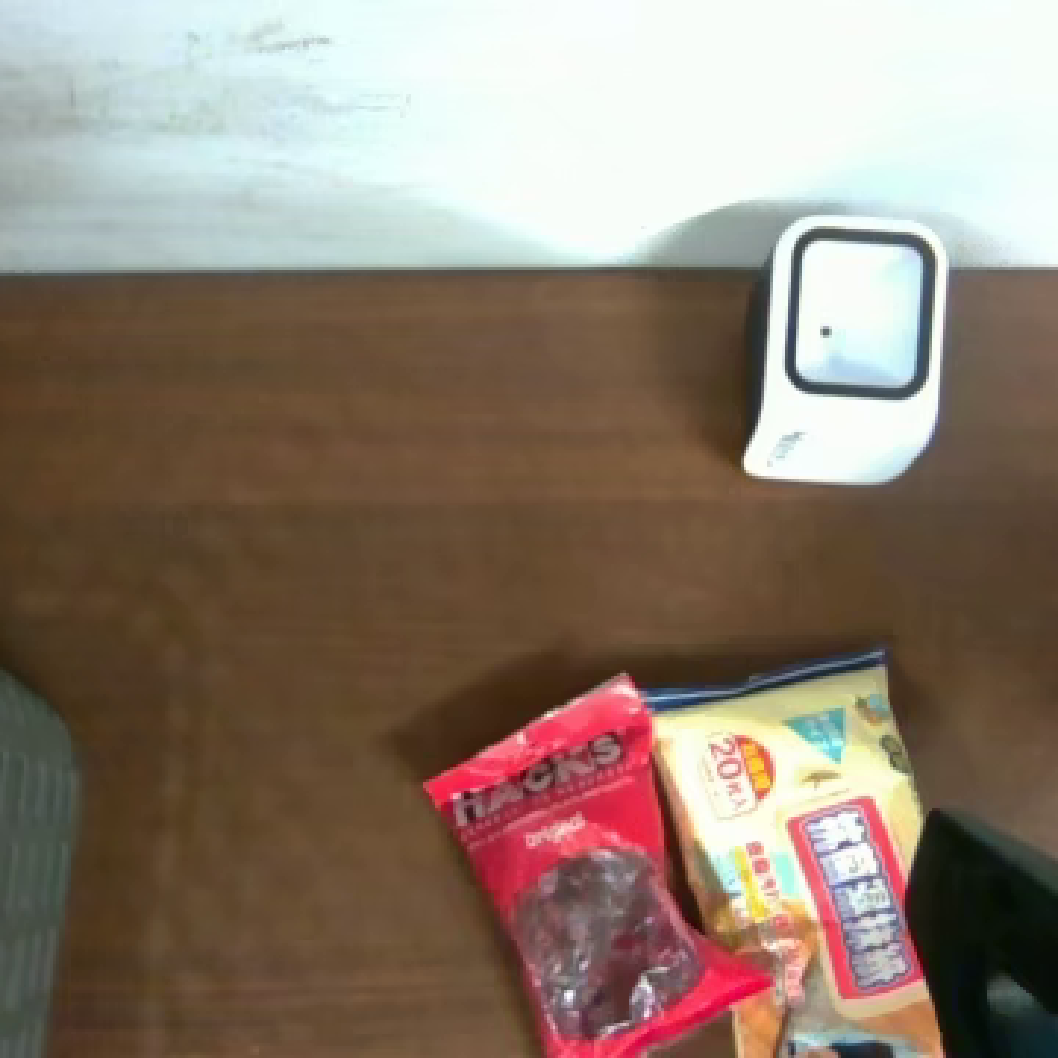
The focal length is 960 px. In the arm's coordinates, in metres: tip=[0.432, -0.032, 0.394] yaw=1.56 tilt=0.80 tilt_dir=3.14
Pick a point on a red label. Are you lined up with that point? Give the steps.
Red label: at (841, 839)
Where the gripper would land if lowered straight down: (448, 876)
Gap right in the picture ≈ 0.187 m
Gap up in the picture ≈ 0.018 m
Picture right, in the arm's axes = (cos(yaw), sin(yaw)) = (cos(1.56), sin(1.56)) = (0.011, 1.000)
Picture up, in the arm's axes = (-sin(yaw), cos(yaw)) = (-1.000, 0.011)
Move = gap right × picture right + gap up × picture up = 0.187 × (0.011, 1.000) + 0.018 × (-1.000, 0.011) = (-0.016, 0.187) m
Goal = tip + move = (0.432, -0.032) + (-0.016, 0.187) = (0.416, 0.155) m
Distance to move = √((-0.016)² + 0.187²) = 0.188 m
Lined up (within 0.02 m)? 0.188 ≥ 0.02, so no
